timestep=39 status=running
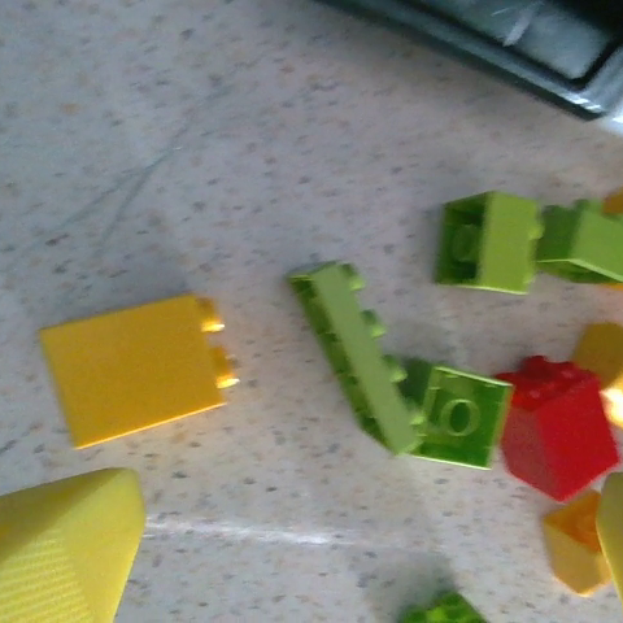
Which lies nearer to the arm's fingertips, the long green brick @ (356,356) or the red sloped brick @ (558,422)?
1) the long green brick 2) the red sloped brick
1
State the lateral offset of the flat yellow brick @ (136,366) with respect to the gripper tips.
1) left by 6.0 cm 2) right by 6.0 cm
1
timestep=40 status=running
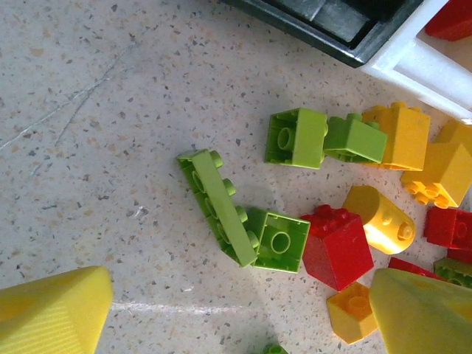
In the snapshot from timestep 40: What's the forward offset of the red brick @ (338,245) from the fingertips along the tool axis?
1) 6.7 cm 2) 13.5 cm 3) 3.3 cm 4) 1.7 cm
1
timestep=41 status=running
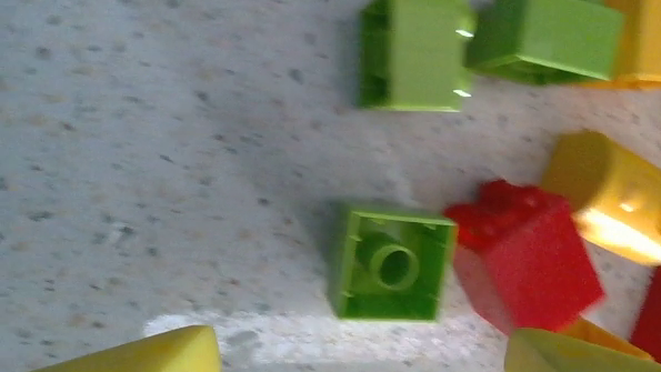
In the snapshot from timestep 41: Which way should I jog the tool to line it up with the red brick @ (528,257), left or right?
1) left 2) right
2
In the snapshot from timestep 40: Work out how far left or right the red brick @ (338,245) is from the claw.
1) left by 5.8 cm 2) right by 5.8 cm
2
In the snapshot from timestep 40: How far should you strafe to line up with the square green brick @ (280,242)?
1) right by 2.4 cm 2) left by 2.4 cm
1
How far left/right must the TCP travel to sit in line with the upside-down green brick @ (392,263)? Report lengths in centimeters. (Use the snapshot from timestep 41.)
Right by 0.9 cm.
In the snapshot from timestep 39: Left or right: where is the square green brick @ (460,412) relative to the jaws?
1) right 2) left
1
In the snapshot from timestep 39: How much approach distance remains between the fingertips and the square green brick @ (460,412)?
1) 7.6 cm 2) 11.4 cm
1
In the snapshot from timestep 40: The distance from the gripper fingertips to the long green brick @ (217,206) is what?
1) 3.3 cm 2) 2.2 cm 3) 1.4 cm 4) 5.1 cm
4
